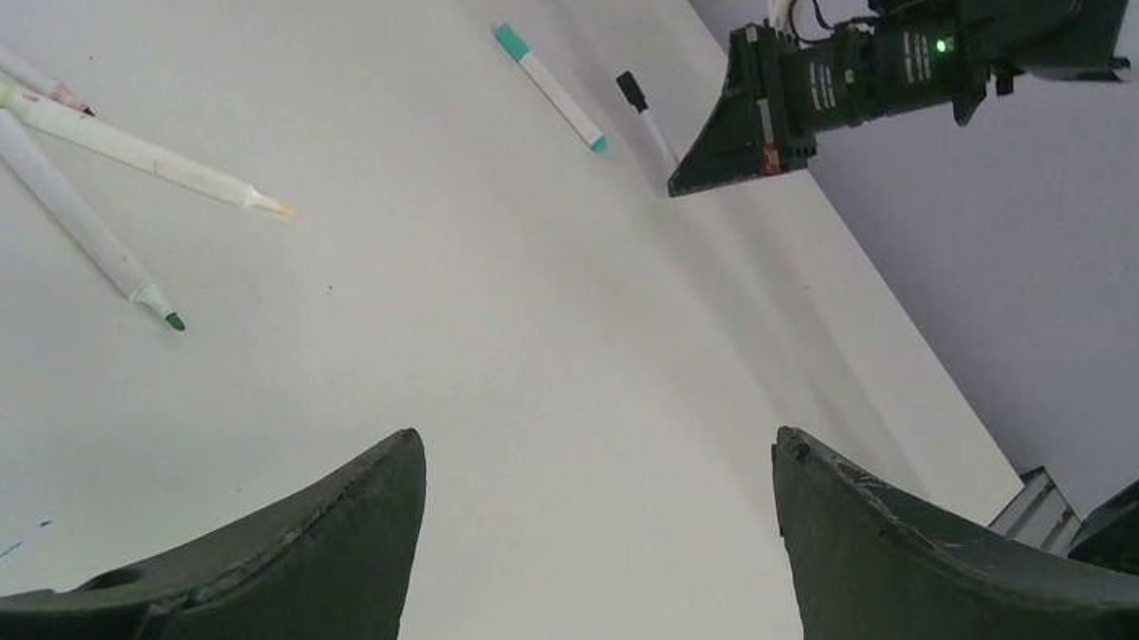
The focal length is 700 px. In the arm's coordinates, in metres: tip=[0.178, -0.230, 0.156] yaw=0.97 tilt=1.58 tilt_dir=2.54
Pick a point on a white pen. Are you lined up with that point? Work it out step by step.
White pen: pixel (2, 131)
Spot straight below the gripper: (357, 638)
Error right in the image ~ -0.174 m
Error up in the image ~ 0.151 m
Image right, in the arm's axes = (cos(yaw), sin(yaw)) = (cos(0.97), sin(0.97)) = (0.565, 0.825)
Image up, in the arm's axes = (-sin(yaw), cos(yaw)) = (-0.825, 0.565)
Move = error right * image right + error up * image up = -0.174 * (0.565, 0.825) + 0.151 * (-0.825, 0.565) = (-0.223, -0.058) m
New position = tip + move = (0.178, -0.230) + (-0.223, -0.058) = (-0.045, -0.288) m
Length of the move = sqrt((-0.223)**2 + (-0.058)**2) = 0.230 m
Lined up (within 0.02 m)? 0.230 >= 0.02, so no
